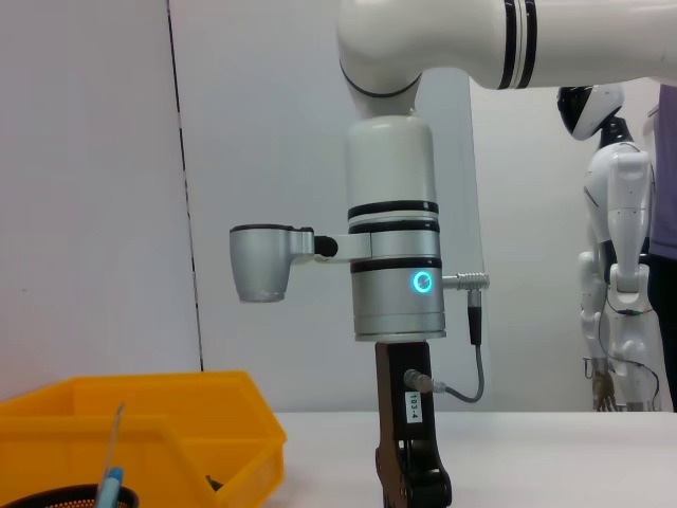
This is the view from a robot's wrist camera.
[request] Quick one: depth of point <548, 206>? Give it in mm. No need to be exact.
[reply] roughly 2428 millimeters
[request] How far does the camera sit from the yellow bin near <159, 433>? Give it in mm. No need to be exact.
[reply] roughly 449 millimeters
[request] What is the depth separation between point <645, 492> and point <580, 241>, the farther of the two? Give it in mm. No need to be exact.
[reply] roughly 1872 millimeters
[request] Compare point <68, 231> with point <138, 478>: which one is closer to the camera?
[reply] point <138, 478>
